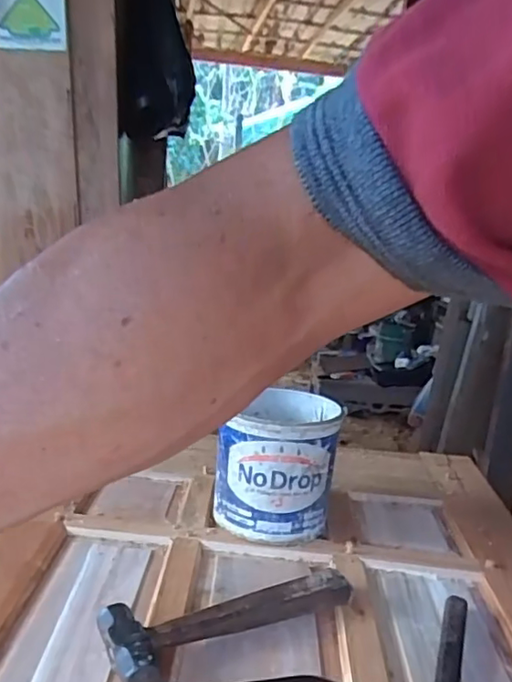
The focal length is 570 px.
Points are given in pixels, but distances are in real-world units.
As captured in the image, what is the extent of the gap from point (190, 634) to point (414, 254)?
1.742 ft

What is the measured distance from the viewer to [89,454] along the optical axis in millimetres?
176

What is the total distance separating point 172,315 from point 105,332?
0.066 feet

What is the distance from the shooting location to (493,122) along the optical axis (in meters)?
0.15

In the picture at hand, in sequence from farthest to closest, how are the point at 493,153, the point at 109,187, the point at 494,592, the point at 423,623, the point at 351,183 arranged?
the point at 109,187, the point at 494,592, the point at 423,623, the point at 351,183, the point at 493,153

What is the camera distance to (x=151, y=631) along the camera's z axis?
0.55 m

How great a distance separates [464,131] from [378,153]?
0.078 ft

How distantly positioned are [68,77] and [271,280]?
1.24 m

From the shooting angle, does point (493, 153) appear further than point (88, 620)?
No

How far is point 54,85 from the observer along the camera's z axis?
1238 millimetres

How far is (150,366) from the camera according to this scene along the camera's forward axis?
0.562 feet

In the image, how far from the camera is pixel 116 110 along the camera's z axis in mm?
1320

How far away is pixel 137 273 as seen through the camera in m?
0.17

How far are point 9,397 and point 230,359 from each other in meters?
0.07

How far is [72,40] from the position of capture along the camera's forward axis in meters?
1.22

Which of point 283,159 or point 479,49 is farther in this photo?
point 283,159

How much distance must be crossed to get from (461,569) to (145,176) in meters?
1.22

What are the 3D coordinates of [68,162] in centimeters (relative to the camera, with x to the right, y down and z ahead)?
(-41.8, -38.0, 130.7)

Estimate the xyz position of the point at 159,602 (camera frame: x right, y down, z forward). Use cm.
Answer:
(-11.8, 31.7, 64.1)

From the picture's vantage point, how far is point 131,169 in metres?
1.51

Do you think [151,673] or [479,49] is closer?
[479,49]

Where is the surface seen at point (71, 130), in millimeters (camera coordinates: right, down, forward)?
(-402, -440, 1286)

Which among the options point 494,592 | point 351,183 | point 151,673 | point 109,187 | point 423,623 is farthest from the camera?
point 109,187
